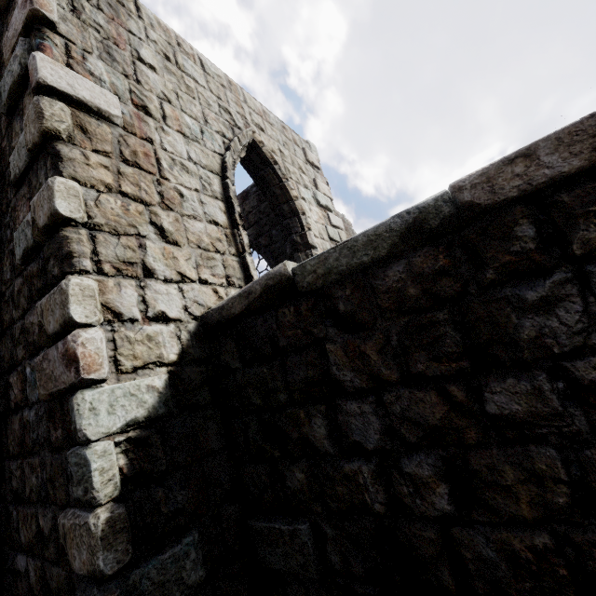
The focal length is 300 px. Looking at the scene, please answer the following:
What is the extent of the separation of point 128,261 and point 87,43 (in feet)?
8.14

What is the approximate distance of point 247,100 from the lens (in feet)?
18.7

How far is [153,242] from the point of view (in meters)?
2.93

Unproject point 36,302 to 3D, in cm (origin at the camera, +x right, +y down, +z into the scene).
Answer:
(-229, 4, 262)

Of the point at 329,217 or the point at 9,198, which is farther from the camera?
the point at 329,217

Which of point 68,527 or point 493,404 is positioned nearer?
point 493,404

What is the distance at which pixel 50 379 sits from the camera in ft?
7.38

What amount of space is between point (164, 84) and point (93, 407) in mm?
4013

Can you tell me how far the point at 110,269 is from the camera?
250 centimetres

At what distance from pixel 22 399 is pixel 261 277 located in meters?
2.52

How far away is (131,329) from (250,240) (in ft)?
21.3

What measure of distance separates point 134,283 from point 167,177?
144 centimetres

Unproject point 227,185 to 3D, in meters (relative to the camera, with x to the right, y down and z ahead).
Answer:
(-0.97, -1.54, 4.10)

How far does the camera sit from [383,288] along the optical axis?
204 centimetres

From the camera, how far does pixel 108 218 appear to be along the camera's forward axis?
8.68 ft

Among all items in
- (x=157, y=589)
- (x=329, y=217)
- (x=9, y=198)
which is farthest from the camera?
(x=329, y=217)

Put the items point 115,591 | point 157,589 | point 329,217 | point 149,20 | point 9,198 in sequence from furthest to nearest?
point 329,217, point 149,20, point 9,198, point 157,589, point 115,591

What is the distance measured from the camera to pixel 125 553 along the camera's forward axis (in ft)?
6.27

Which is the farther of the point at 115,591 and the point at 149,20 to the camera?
the point at 149,20

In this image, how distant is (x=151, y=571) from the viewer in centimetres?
201

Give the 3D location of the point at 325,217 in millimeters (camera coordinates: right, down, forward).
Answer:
(635, -1862, 6887)

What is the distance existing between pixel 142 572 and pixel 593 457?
2727 mm

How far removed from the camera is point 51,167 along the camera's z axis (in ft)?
8.09
